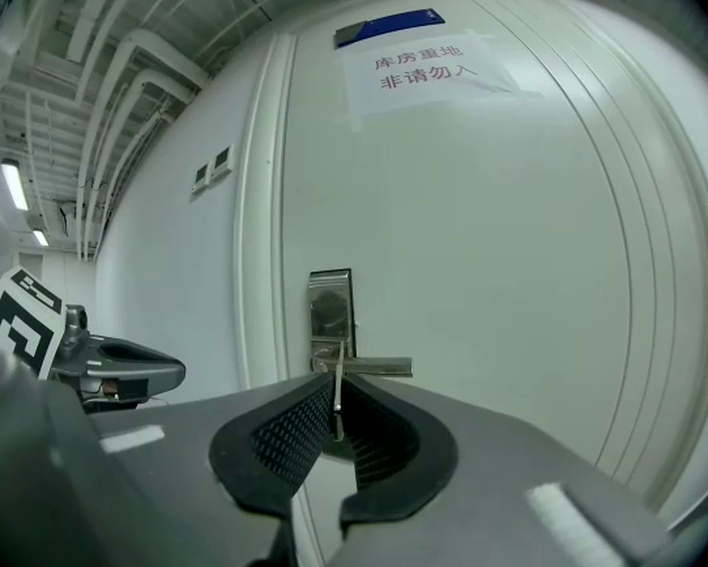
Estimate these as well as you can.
### Is distance camera to the lock plate at (332, 305) smaller than 4 inches?
no

### Estimate the camera's range to the surface at (517, 248).
8.2 inches

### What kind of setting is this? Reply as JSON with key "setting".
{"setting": "indoor corridor"}

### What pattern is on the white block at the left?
It has a black-and-white, blocky square marker pattern.

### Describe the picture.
A gripper holds a thin metallic item in front of the handle of a pale door with a paper sign in red Chinese characters, with another gripper-like device at the left and exposed pipes overhead.

